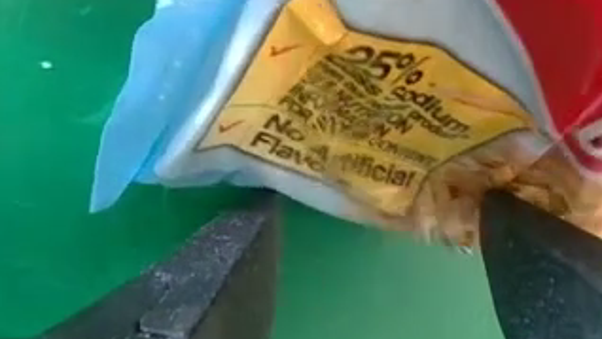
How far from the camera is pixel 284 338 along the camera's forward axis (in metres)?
0.114

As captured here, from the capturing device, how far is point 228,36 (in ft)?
0.221

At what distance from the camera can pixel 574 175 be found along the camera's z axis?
0.263 feet

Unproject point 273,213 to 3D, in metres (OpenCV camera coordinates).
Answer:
(-0.004, 0.007, 0.097)

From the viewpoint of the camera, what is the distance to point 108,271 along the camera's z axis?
0.339ft

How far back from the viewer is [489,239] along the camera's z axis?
10.1 centimetres

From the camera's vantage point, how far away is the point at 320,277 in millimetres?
114

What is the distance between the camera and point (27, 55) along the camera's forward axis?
9.5cm

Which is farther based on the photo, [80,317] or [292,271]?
[292,271]

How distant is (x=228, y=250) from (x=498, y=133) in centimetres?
3.8

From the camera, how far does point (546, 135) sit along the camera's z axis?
76 millimetres

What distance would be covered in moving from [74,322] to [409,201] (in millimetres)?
48

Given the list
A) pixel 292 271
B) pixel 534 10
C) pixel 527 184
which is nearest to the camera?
pixel 534 10

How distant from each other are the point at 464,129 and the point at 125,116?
0.043 meters

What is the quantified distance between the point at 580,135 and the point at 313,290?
5.8cm

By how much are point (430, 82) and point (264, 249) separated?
3.6 centimetres

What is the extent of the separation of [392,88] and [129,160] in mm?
36

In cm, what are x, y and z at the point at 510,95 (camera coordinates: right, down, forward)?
(2.5, -0.9, 7.1)

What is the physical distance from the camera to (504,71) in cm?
6.9

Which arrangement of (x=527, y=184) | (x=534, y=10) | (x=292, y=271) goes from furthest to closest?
1. (x=292, y=271)
2. (x=527, y=184)
3. (x=534, y=10)

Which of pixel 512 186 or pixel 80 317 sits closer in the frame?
pixel 80 317

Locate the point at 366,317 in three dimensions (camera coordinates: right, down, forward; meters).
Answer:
(0.013, 0.027, 0.118)
